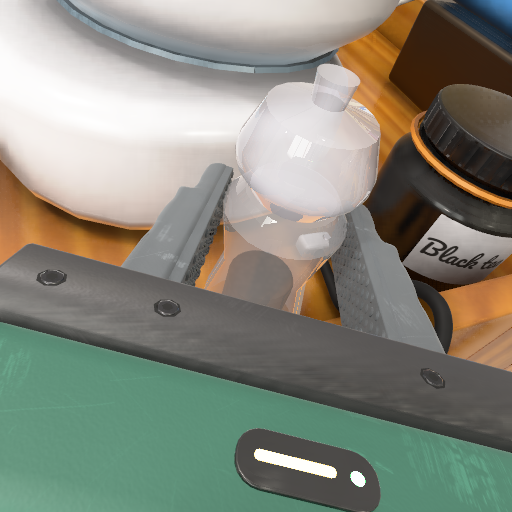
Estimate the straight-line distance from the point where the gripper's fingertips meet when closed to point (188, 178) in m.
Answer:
0.058

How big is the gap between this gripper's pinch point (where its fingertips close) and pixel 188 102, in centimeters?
7.0

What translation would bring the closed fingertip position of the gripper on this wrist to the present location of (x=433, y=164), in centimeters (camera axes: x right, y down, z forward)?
(7.4, -2.2, 0.7)

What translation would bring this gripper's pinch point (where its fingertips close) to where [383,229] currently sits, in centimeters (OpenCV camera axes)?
(6.1, 0.8, 4.2)

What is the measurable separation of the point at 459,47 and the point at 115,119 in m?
0.381

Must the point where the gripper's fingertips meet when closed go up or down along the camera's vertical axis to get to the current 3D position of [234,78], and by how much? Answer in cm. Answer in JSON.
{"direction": "up", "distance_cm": 7.6}

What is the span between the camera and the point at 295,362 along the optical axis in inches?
2.61

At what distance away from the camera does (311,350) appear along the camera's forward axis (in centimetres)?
7.0

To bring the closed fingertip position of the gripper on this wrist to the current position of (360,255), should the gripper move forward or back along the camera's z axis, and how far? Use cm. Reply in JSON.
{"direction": "back", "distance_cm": 4.7}

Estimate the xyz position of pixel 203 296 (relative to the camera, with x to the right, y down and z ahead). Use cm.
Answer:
(-1.0, 0.8, 7.5)

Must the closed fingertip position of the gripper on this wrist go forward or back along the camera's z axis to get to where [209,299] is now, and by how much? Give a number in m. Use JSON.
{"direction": "back", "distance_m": 0.109}

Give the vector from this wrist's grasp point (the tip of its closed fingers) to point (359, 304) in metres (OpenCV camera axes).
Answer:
(0.020, 0.039, -0.060)

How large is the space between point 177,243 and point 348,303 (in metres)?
0.065

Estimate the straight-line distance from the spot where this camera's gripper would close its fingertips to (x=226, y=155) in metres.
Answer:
0.047

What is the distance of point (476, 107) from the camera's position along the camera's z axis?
0.198 m

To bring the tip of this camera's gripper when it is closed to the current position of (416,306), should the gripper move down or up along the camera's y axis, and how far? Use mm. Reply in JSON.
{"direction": "down", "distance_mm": 38}

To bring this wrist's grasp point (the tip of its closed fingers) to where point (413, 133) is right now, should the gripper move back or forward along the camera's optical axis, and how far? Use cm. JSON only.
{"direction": "forward", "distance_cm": 2.1}

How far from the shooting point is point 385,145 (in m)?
0.390

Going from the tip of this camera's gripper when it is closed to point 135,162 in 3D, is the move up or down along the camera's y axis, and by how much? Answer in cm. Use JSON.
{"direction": "up", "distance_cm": 2.3}

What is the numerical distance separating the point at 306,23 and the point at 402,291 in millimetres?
144
